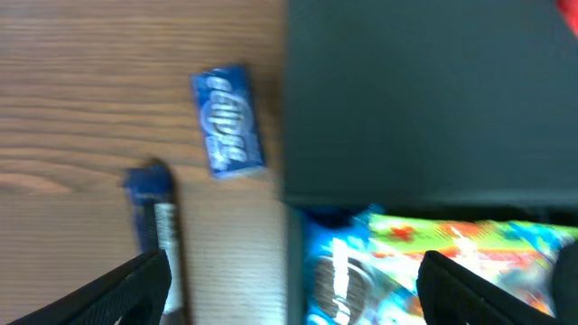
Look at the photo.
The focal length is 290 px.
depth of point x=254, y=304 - 222 millimeters
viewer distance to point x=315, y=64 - 188 millimeters
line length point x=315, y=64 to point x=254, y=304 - 180 millimeters
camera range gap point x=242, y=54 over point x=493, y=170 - 83 millimeters
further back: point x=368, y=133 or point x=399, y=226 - Point x=399, y=226
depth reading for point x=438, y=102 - 171 millimeters
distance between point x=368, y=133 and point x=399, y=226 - 73 millimeters
